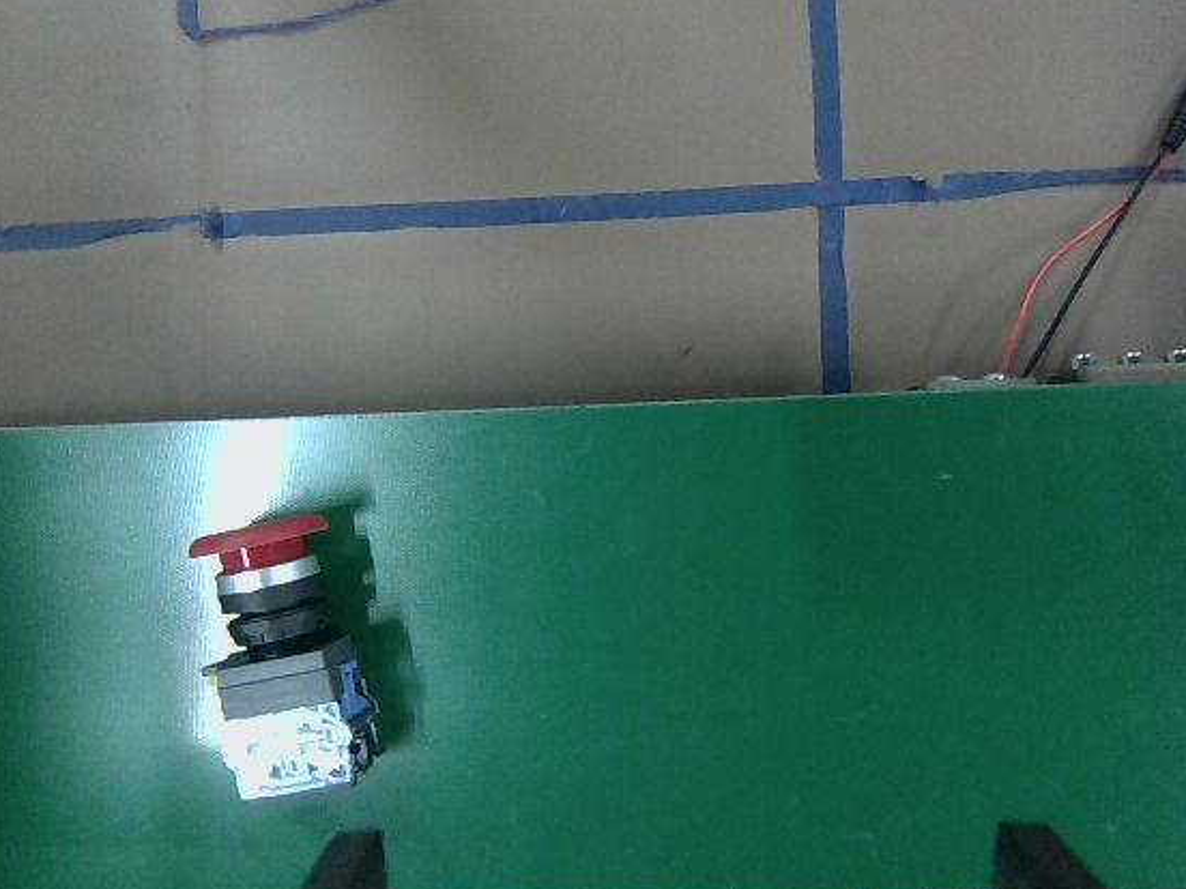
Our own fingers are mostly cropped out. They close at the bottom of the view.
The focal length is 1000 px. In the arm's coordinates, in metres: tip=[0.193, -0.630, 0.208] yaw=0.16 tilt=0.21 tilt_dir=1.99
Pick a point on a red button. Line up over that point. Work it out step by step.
Red button: at (278, 666)
Spot straight below the gripper: (677, 723)
Error right in the picture ≈ -0.114 m
Error up in the picture ≈ 0.020 m
Picture right, in the arm's axes = (cos(yaw), sin(yaw)) = (cos(0.16), sin(0.16)) = (0.987, 0.159)
Picture up, in the arm's axes = (-sin(yaw), cos(yaw)) = (-0.159, 0.987)
Move = error right · picture right + error up · picture up = -0.114 · (0.987, 0.159) + 0.020 · (-0.159, 0.987) = (-0.116, 0.002) m
Goal = tip + move = (0.193, -0.630) + (-0.116, 0.002) = (0.077, -0.628) m
Distance to move = √((-0.116)² + 0.002²) = 0.116 m
Lined up already (within 0.02 m)? 0.116 ≥ 0.02, so no
